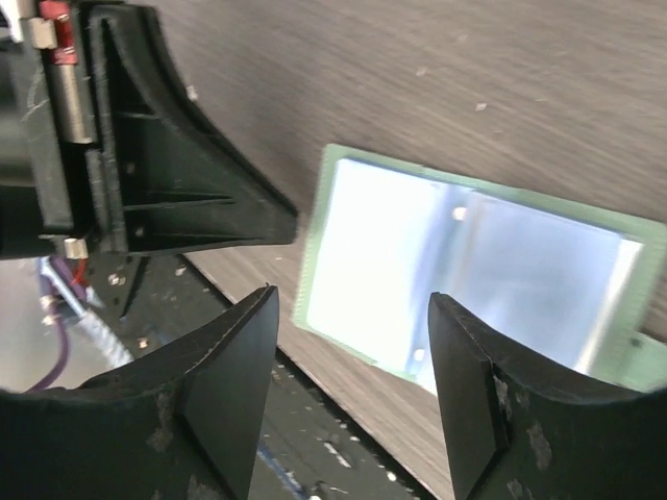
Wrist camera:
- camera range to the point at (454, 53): 0.199 meters
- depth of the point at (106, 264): 0.369 meters
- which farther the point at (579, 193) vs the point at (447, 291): The point at (447, 291)
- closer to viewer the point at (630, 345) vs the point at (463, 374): The point at (463, 374)
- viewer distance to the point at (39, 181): 0.178 meters
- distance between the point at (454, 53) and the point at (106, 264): 0.307 meters
